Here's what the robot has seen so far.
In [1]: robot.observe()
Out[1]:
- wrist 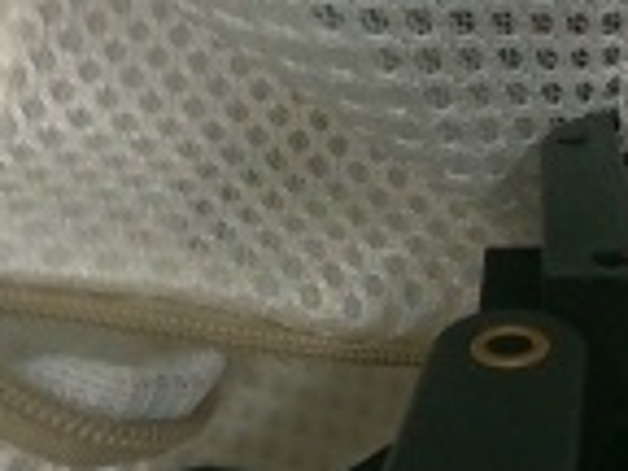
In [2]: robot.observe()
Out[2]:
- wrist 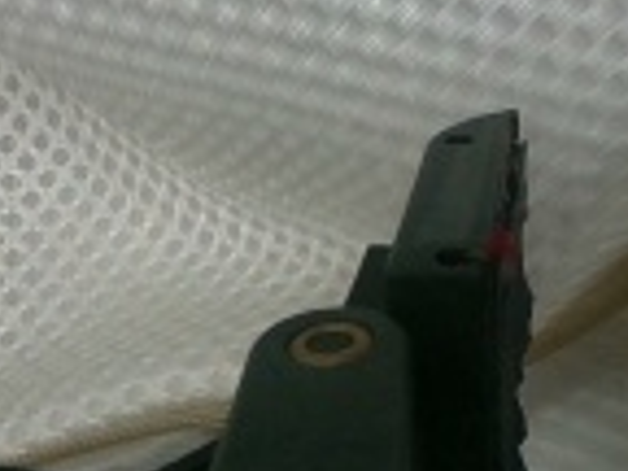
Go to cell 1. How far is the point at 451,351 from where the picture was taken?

7.3 centimetres.

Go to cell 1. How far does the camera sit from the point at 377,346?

13.3 centimetres.

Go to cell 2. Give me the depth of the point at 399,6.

13.3 centimetres.

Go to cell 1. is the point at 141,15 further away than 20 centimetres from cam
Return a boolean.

False

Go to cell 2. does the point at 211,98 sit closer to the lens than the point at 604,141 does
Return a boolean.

False

